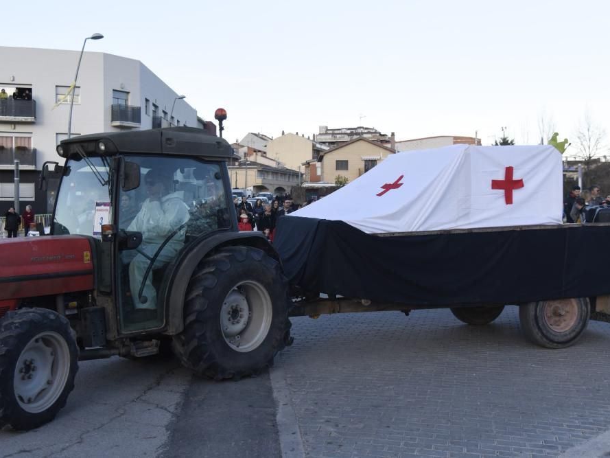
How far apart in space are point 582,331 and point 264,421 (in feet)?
14.6

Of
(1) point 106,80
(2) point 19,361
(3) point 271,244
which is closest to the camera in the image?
(2) point 19,361

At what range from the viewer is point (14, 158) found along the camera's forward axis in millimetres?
42797

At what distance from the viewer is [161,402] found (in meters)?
5.95

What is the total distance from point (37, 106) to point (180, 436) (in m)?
42.9

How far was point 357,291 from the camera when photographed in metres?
6.96

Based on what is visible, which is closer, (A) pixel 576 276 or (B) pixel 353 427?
(B) pixel 353 427

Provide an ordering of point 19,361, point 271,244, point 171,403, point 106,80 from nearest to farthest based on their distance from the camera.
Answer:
1. point 19,361
2. point 171,403
3. point 271,244
4. point 106,80

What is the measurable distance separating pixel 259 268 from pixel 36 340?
229 cm

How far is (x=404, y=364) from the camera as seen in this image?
7.14 m

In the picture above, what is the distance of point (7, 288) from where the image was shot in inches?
205

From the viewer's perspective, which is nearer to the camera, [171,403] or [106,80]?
[171,403]

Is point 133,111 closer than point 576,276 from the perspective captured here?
No

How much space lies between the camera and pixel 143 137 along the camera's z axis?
6095 millimetres

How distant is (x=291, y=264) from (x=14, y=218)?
22.0m

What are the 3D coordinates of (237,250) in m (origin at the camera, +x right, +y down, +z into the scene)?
(-0.68, 0.22, 6.53)

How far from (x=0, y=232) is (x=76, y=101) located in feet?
52.0

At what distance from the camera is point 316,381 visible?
21.5 feet

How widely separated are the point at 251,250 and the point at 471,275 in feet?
8.29

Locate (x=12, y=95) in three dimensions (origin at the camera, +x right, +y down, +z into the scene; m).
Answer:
(-19.29, -8.77, 42.71)

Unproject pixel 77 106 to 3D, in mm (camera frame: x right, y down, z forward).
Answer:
(-15399, -8306, 43742)

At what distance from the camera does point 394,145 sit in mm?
77397

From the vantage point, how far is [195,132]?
22.0 feet
